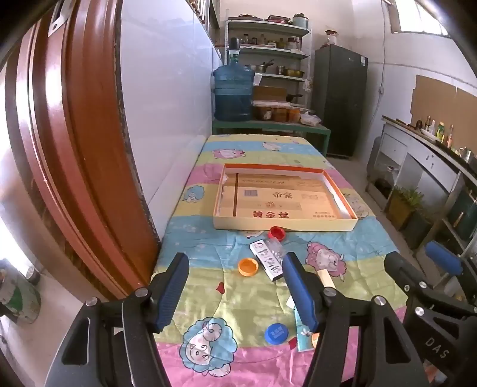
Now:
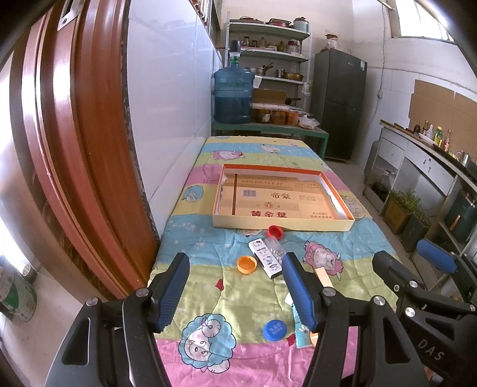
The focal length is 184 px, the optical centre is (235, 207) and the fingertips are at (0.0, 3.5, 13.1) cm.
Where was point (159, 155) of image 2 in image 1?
[158, 155]
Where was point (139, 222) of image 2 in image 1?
[138, 225]
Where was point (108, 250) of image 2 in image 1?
[108, 254]
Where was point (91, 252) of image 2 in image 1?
[91, 256]
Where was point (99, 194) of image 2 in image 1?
[95, 199]
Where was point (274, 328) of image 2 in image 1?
[276, 332]
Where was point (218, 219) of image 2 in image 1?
[219, 221]
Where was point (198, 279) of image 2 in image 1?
[199, 282]
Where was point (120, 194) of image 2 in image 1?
[118, 198]
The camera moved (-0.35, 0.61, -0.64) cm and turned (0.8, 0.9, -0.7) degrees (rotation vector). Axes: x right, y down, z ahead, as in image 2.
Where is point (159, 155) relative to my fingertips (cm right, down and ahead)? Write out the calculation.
Match in image 1: (158, 155)
Lens distortion: small
Corrected for the turn = (158, 155) rotated by (-0.8, -0.9, 0.7) degrees = (156, 156)
Shift in x = 156 - 159 = -3 px, too small to triangulate
Depth ≈ 31.4 cm
Right of the camera ≈ -14.4 cm
Down from the camera ≈ -9.9 cm
From the fingertips = (right, down, depth) - fingertips = (-14.4, -9.9, 31.4) - (0.0, 3.5, 13.1) = (-14.4, -13.4, 18.3) cm
Between the fingers? no
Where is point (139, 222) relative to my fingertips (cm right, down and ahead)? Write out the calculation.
Match in image 1: (138, 225)
Lens distortion: too large to triangulate
Depth ≈ 25.4 cm
Right of the camera ≈ -14.9 cm
Down from the camera ≈ 2.2 cm
From the fingertips = (right, down, depth) - fingertips = (-14.9, 2.2, 25.4) - (0.0, 3.5, 13.1) = (-14.9, -1.3, 12.3) cm
Between the fingers? no
